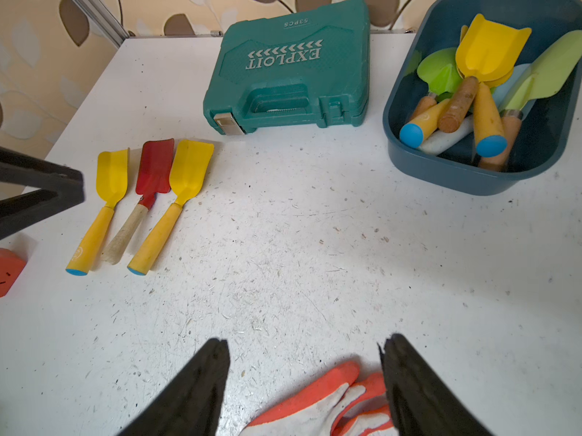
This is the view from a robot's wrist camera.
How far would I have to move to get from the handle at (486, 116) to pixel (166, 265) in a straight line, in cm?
It comes to 42.8 centimeters.
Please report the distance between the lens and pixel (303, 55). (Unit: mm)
Estimated at 346 millimeters.
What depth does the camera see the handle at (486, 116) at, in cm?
I'd say 24.4 centimeters.
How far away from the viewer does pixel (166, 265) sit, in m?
Roughly 0.359 meters.
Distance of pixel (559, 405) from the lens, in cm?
I'd estimate 20.3 centimeters.
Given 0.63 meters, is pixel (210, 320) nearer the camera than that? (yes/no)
yes
